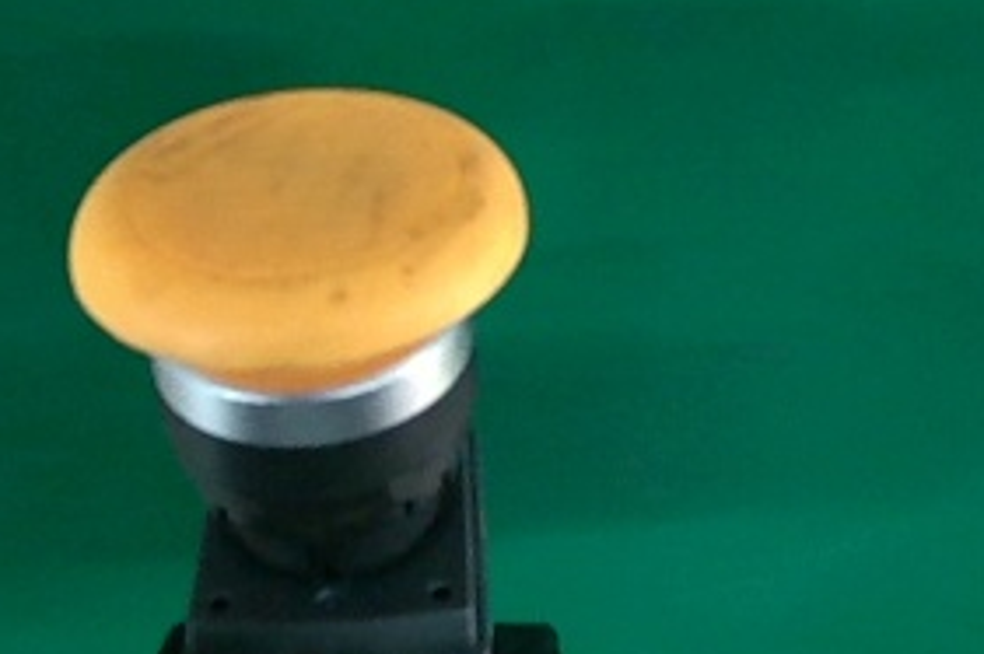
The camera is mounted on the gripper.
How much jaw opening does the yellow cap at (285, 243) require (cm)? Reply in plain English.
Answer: Maybe 3.9cm.
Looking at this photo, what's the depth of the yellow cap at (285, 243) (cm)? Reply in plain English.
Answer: About 11.4cm from the camera.
